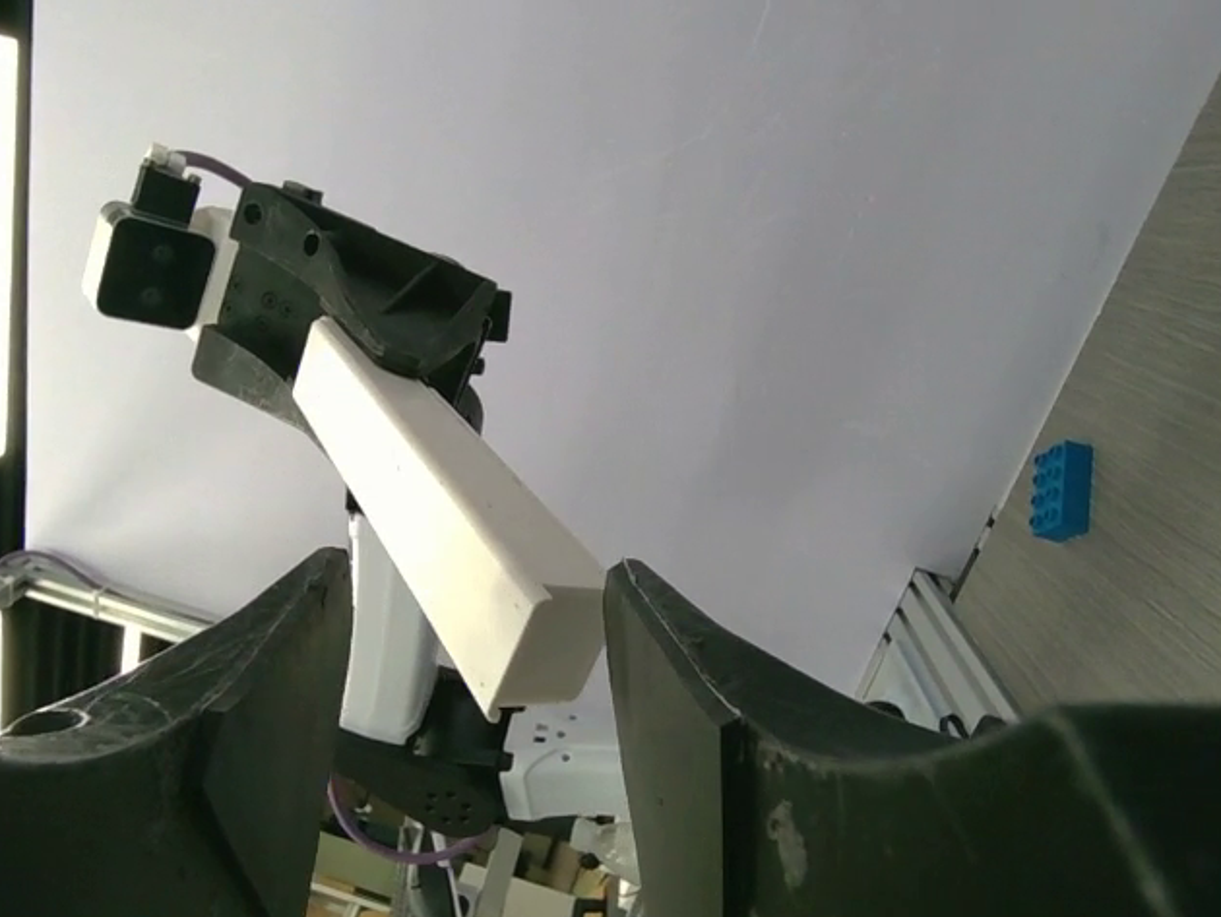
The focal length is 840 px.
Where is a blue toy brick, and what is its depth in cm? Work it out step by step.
Pixel: (1063, 466)
Opposite edges: (1058, 541), (1064, 443)
Size in pixels = sqrt((1064 - 1058)^2 + (541 - 443)^2) = 98 px
Physical size ≈ 6.9 cm
Depth = focal length * physical size / size in pixels = 840 * 6.9 / 98 = 59.1 cm
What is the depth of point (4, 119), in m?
2.437
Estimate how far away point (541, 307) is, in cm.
76.5
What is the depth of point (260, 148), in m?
0.762
